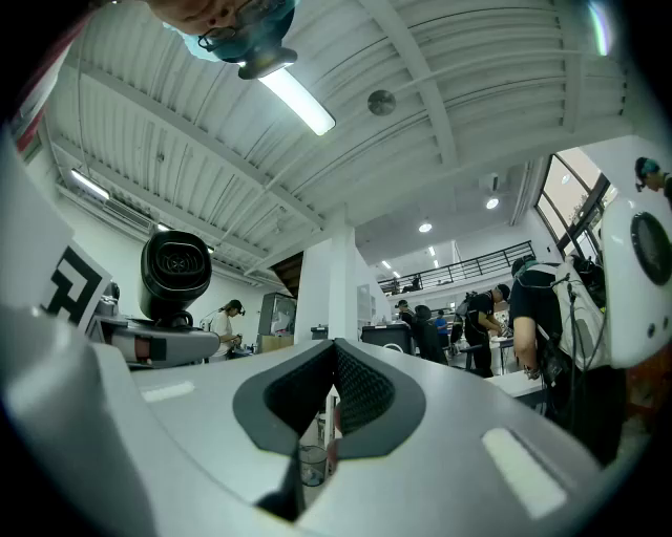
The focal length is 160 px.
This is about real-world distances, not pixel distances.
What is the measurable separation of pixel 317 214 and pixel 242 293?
3352 millimetres

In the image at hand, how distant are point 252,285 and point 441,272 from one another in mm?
7008

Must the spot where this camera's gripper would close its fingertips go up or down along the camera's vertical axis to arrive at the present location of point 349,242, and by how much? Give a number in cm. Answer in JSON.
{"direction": "up", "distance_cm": 31.9}

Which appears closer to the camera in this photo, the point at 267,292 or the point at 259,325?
the point at 259,325

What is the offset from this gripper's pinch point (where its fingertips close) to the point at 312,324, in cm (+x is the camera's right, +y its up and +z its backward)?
(-35.2, -82.4, -209.3)

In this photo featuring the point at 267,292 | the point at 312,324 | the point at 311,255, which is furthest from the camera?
the point at 267,292

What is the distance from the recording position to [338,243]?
1.99m

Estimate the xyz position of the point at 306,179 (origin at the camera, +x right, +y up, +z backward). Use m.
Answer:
(-0.384, 1.031, -1.814)

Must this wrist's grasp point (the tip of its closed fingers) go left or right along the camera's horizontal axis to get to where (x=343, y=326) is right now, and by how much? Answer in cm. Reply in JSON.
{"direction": "right", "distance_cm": 7.0}

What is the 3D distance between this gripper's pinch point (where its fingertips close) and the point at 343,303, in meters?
1.54

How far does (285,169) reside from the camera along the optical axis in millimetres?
1420

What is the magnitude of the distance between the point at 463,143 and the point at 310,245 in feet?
8.41

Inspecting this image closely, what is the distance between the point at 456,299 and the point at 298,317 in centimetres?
572.0

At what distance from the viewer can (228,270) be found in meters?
3.69

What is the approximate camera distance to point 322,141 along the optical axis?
1375mm

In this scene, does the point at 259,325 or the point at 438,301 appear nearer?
the point at 259,325

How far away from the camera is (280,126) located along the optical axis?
1.21m

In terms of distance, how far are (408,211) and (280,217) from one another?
194.47 inches

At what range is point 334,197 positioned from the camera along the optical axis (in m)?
2.07

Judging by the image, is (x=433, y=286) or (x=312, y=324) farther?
(x=433, y=286)

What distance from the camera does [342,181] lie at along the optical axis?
1844 millimetres

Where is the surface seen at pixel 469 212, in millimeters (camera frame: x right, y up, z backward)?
(5246, 2037, -5109)

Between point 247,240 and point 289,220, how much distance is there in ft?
3.93

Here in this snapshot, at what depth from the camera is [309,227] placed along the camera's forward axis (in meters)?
2.52

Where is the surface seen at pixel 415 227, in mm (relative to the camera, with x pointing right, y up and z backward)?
(3224, 1521, -6161)

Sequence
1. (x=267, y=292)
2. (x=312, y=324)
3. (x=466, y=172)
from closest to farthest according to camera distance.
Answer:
1. (x=466, y=172)
2. (x=312, y=324)
3. (x=267, y=292)

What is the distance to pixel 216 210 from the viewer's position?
2174 mm
